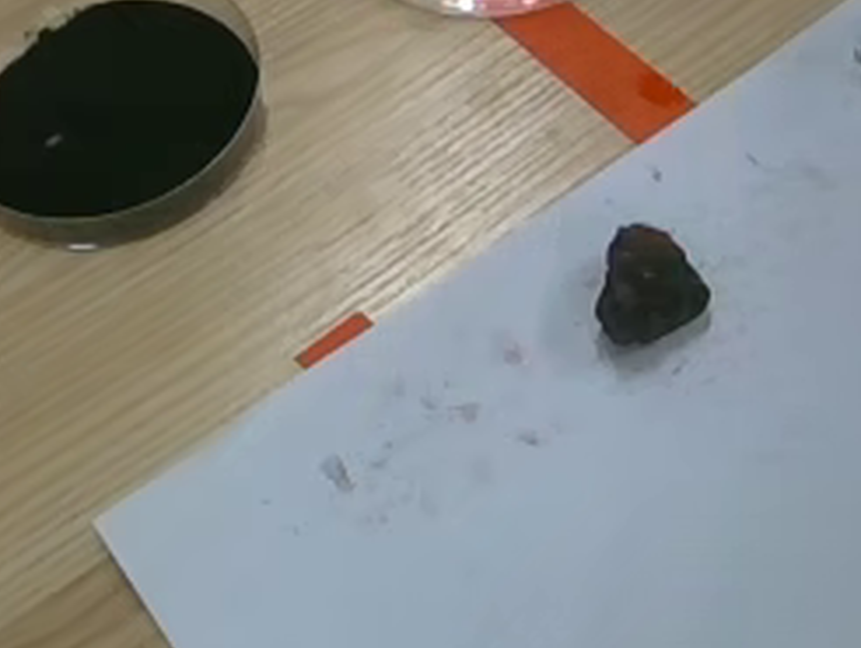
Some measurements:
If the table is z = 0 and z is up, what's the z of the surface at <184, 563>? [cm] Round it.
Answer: 0 cm
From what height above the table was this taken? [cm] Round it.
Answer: 28 cm
